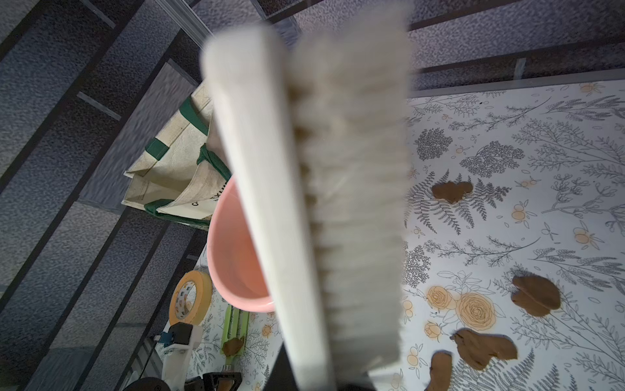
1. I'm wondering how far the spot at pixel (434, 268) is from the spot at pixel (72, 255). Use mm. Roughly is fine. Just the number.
695
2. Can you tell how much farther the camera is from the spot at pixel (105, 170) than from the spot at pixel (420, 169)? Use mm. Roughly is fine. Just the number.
94
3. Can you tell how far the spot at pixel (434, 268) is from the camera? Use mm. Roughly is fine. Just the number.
315
